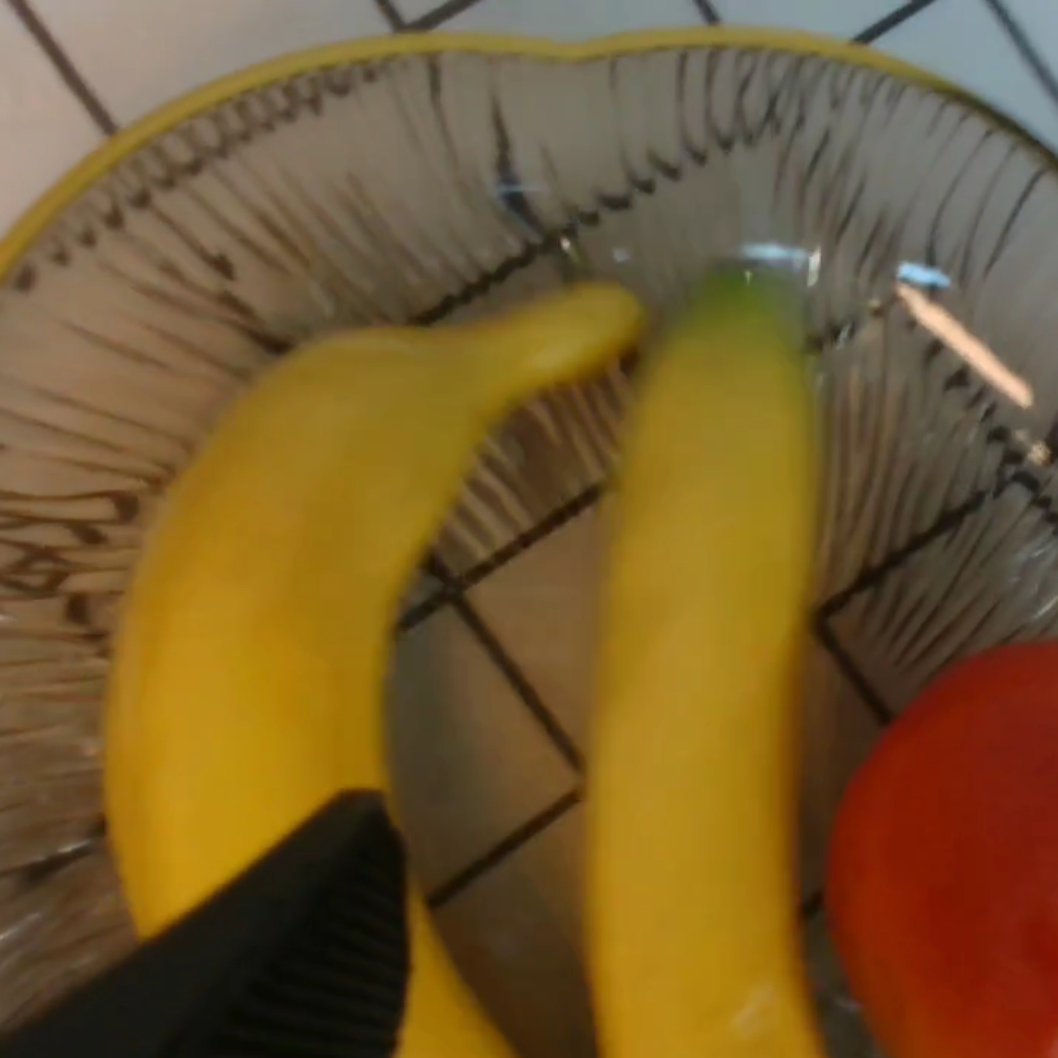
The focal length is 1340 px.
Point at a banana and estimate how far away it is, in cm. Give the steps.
Position in the image: (311, 497)
Endpoints: (129, 903), (452, 327)
Span in the image = √((452 − 129)² + (903 − 327)²) = 660 px
True span ≈ 8.9 cm
Distance = focal length × true span / span in the image = 1340 × 8.9 / 660 = 18.1 cm
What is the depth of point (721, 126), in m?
0.203
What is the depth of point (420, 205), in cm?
19.6
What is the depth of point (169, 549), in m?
0.178
